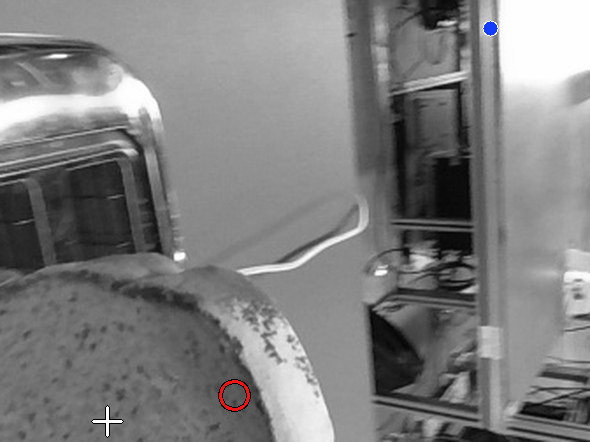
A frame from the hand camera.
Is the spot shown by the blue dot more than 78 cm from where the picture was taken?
yes
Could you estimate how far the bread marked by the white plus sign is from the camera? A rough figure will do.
about 17 cm
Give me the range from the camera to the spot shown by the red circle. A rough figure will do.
about 15 cm
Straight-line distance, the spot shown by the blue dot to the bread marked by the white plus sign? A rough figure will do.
about 136 cm
